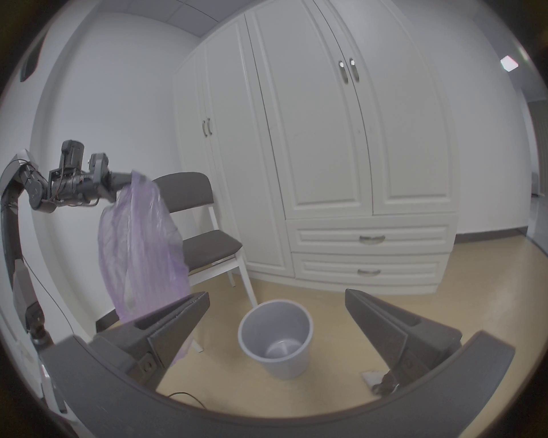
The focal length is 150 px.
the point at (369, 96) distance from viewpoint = 0.40 metres
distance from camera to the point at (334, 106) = 0.47 metres
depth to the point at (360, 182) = 0.52 metres
